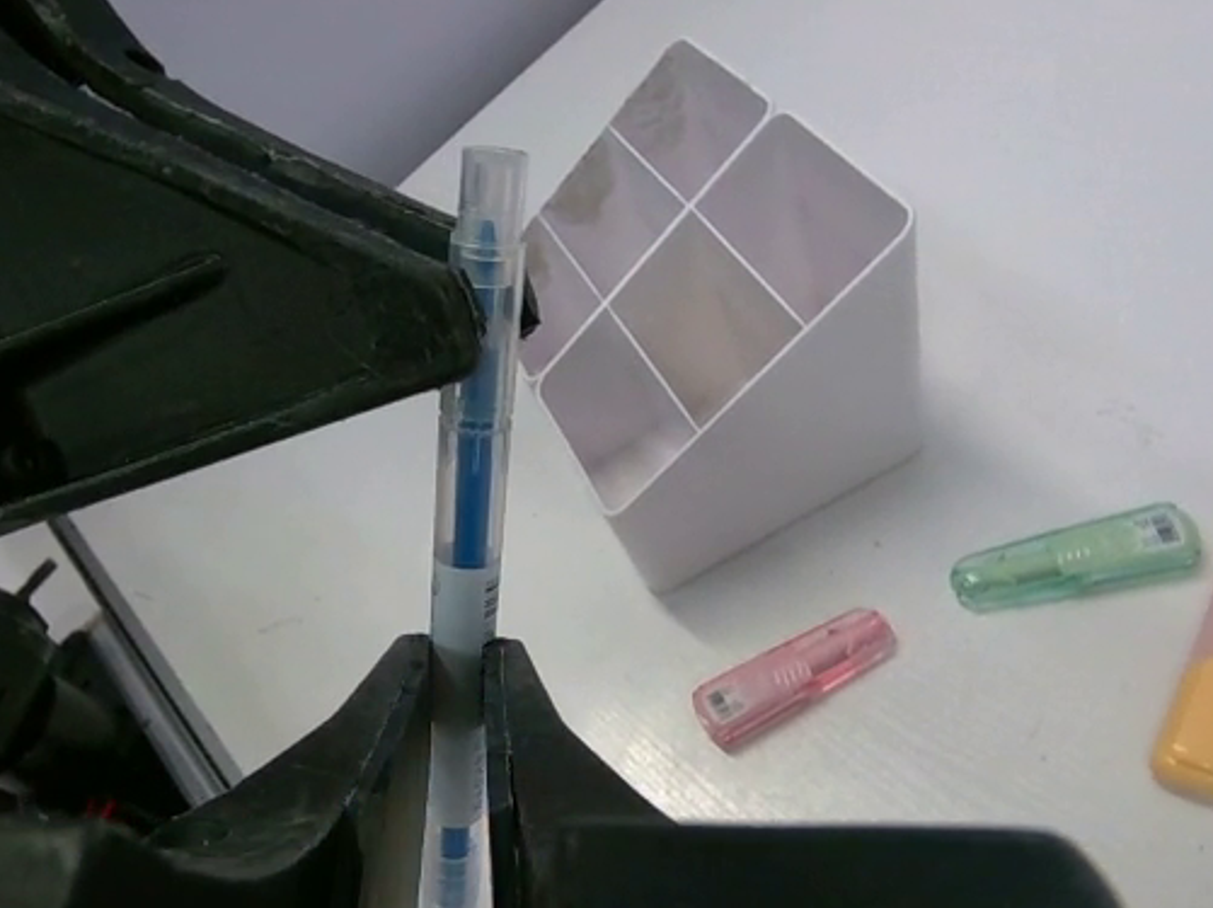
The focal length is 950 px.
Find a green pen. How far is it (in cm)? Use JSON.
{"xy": [1143, 546], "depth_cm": 35.2}
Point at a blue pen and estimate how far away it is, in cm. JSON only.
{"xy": [487, 233], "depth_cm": 12.0}
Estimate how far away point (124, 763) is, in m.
0.508
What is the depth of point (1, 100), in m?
0.120
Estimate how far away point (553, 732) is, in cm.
10.2
